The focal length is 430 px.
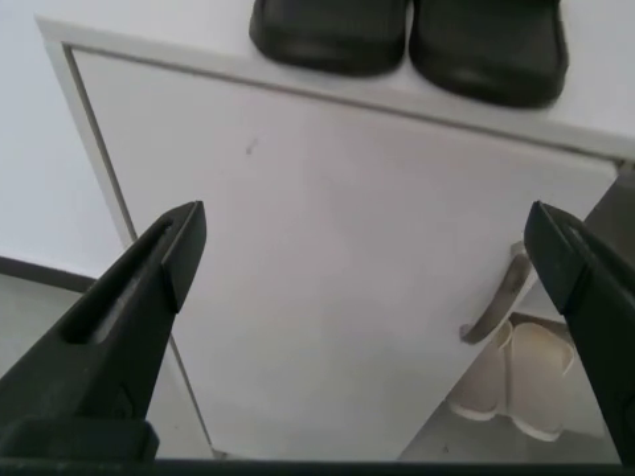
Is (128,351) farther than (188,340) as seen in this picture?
No

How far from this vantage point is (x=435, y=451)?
24.25 inches

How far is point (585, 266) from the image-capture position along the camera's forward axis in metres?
0.092

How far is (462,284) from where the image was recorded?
0.290m

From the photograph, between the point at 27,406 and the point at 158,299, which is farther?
the point at 158,299

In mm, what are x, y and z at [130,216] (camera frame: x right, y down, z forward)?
(-132, -16, 313)

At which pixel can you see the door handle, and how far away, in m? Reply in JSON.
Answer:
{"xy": [500, 298], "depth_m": 0.289}

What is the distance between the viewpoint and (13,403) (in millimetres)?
65

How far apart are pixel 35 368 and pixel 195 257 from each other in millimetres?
51

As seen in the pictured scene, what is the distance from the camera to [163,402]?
78.4cm

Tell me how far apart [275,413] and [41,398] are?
52.6 centimetres

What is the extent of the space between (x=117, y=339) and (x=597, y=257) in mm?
99

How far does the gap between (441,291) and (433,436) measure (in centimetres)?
42.8

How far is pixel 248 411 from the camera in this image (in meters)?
0.572

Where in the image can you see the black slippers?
(414,33)

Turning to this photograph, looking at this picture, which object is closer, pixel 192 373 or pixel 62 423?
pixel 62 423

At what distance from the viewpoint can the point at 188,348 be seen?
0.463 m

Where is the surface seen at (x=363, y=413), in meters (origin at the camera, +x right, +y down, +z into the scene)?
(0.053, 0.203, 0.498)

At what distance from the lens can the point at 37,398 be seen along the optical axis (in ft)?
0.214
